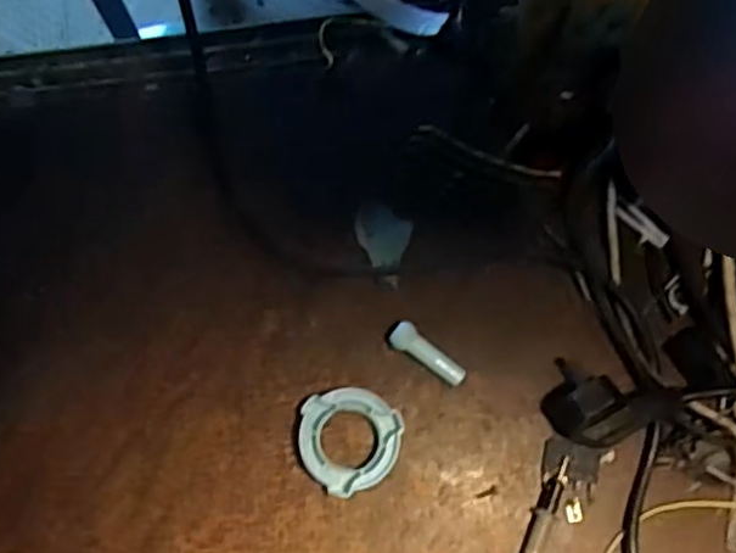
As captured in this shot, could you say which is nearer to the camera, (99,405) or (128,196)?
(99,405)

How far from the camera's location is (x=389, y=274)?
1.453 ft

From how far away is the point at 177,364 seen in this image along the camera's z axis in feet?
1.40

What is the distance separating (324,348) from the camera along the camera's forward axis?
16.98 inches

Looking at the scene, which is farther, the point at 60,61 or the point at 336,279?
the point at 60,61

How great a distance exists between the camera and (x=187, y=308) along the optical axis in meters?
0.44

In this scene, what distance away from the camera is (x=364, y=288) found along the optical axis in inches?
17.32

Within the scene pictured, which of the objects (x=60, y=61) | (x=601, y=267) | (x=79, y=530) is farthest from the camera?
(x=60, y=61)

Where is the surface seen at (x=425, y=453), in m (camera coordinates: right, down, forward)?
(0.031, 0.098, 0.418)

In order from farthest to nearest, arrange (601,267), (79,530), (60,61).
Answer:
(60,61) → (601,267) → (79,530)

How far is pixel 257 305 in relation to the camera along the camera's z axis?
0.44m

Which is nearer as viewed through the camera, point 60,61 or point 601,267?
point 601,267

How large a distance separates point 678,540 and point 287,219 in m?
0.28

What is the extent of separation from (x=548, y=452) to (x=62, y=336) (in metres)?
0.28

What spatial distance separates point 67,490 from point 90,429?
0.113 ft

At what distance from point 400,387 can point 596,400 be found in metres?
0.10

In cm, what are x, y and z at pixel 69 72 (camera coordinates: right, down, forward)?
(-19.7, -13.5, 49.0)

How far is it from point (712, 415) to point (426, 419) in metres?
0.15

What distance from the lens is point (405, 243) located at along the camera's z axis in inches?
17.60

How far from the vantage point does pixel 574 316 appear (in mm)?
441

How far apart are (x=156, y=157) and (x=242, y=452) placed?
7.49 inches

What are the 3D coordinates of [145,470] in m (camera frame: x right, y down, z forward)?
(-0.123, 0.107, 0.411)

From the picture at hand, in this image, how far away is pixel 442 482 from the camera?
1.366 feet
